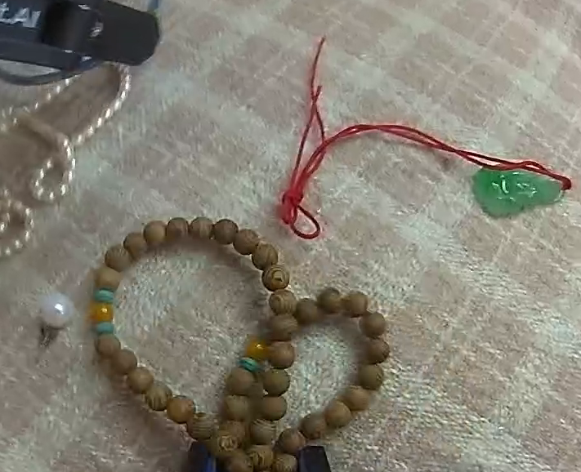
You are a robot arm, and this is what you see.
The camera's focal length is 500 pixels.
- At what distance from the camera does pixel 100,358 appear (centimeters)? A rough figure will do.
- 12 centimeters or so.
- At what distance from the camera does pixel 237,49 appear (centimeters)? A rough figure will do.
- 17 centimeters or so.
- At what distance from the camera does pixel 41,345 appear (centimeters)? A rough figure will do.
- 12 centimeters or so.
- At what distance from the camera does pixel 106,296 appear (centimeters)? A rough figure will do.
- 13 centimeters or so.
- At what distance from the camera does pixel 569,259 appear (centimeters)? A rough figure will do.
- 14 centimeters or so.
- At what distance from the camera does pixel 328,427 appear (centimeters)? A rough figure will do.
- 12 centimeters or so.
